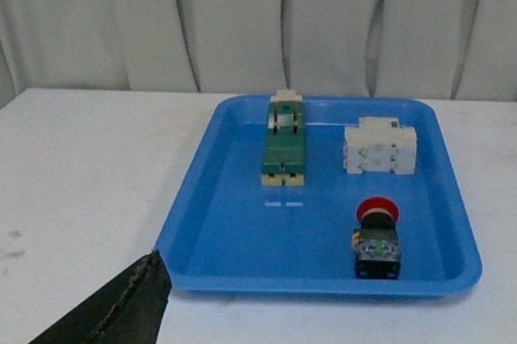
Q: Looking at this photo, what's the depth of the blue tray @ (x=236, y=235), in millimeters? Just the number.
A: 504
Q: If I wanted my jaws lined up with the blue tray, how far would I slide sideways, in millimeters? Just the number. Count right as positive.
A: -96
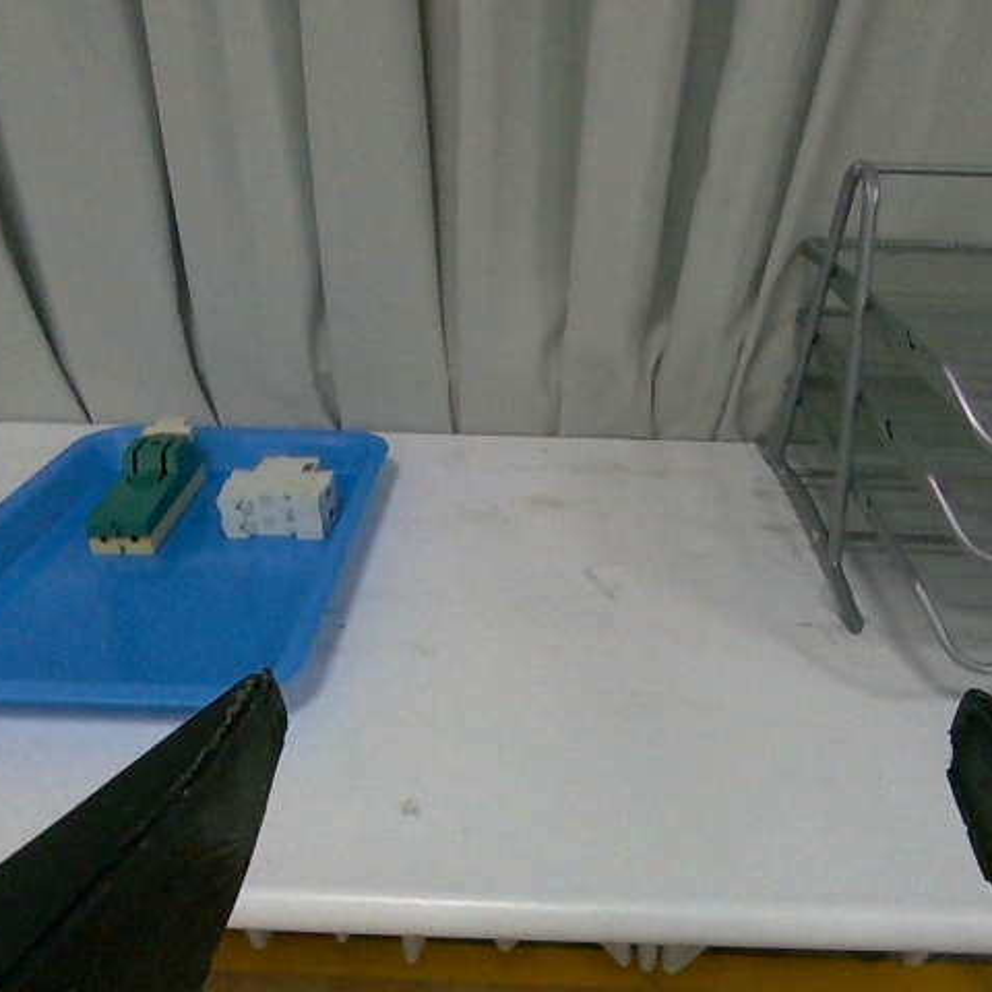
Q: Looking at this photo, what's the depth of the rack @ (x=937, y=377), in millimeters? Just the number.
A: 423
Q: If I wanted my jaws lined up with the rack, how far would I slide sideways, in millimeters? Just the number. Use signs: + is right.
A: +201
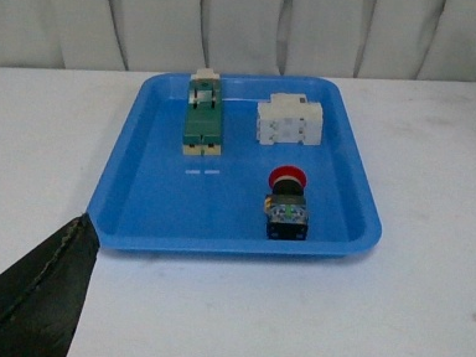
Q: Looking at this photo, what's the depth of the blue tray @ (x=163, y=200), in millimeters? Just the number.
A: 504
Q: If I wanted my jaws lined up with the blue tray, how far would I slide sideways, in millimeters? Just the number. Positive means right.
A: -91
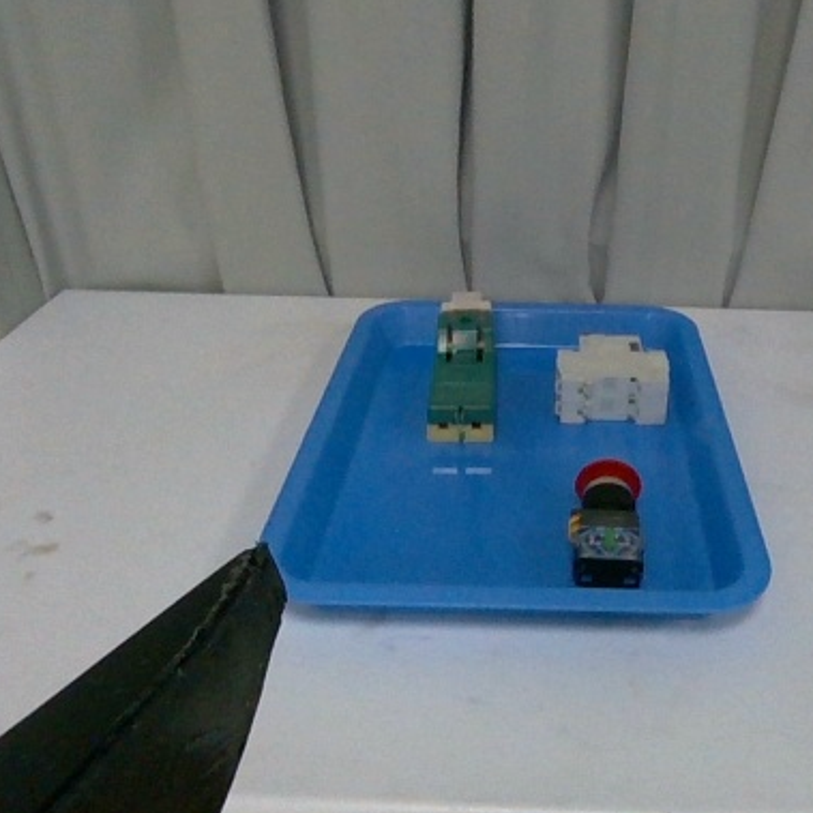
Q: Looking at this photo, what's the depth of the blue tray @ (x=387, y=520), in millimeters? Just the number.
A: 504
Q: If I wanted my jaws lined up with the blue tray, how far would I slide sideways, in millimeters? Just the number. Count right as positive.
A: -96
